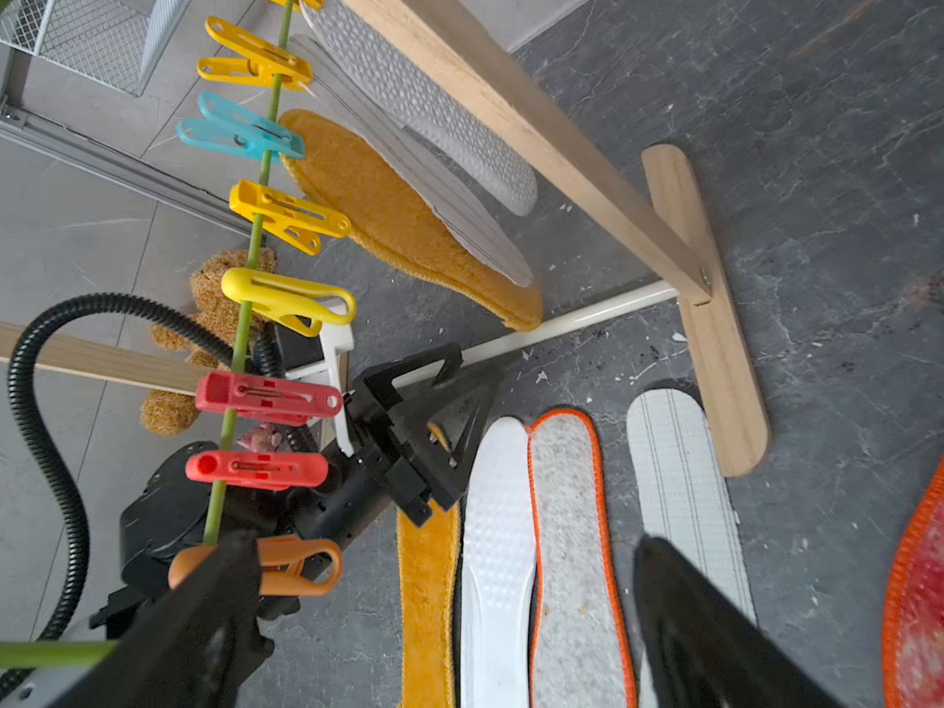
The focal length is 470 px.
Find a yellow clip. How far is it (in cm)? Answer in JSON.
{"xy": [282, 296], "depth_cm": 21.2}
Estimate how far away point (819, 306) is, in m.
0.274
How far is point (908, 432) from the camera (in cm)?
23.6
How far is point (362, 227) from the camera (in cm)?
26.1
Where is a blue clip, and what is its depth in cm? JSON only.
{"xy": [235, 132], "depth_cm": 21.7}
